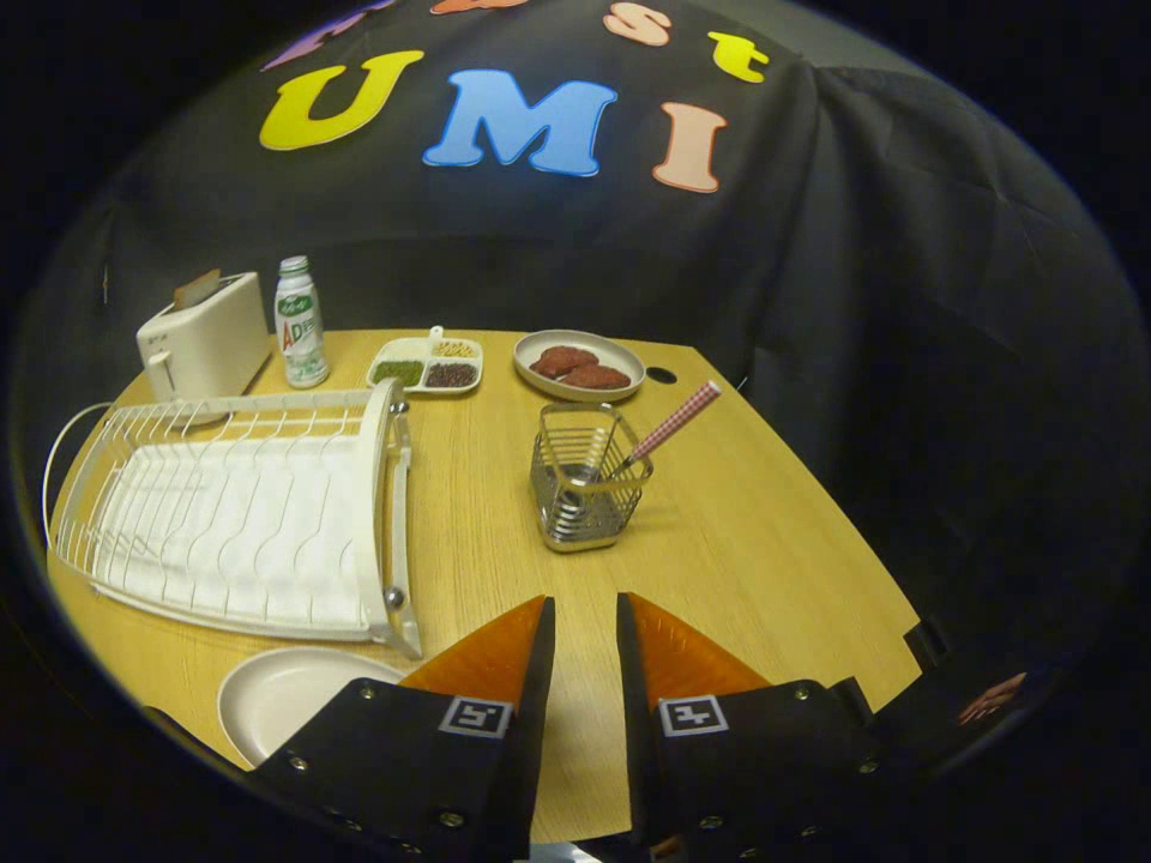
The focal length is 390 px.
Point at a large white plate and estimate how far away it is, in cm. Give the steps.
Pixel: (612, 351)
Opposite edges: (515, 361), (644, 370)
Apparent size = √((644 - 515)² + (370 - 361)²) = 129 px
Actual size ≈ 19.8 cm
Distance = focal length · actual size / apparent size = 390 · 19.8 / 129 = 59.9 cm
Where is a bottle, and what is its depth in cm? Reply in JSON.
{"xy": [297, 307], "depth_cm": 34.3}
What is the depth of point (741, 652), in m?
0.259
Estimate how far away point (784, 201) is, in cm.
72.8
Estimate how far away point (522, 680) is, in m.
0.084
